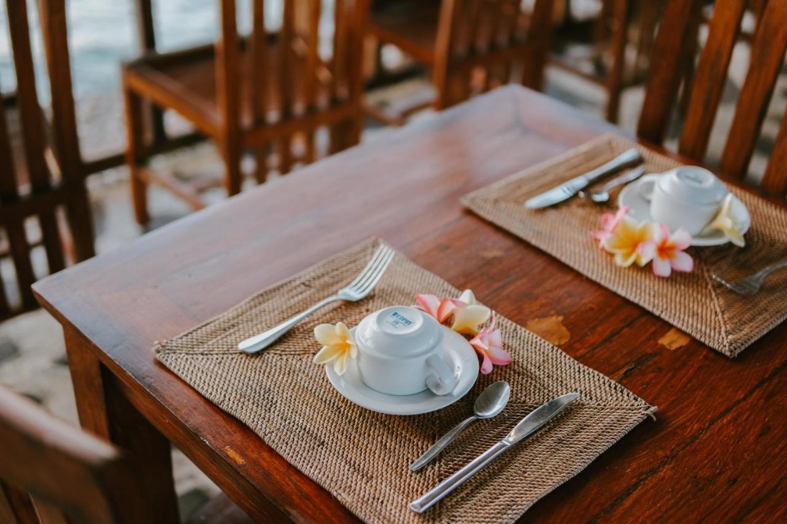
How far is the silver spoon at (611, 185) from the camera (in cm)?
121.2
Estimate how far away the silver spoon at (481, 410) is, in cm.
83.1
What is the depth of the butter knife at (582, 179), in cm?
120.6
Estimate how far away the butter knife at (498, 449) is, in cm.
79.3
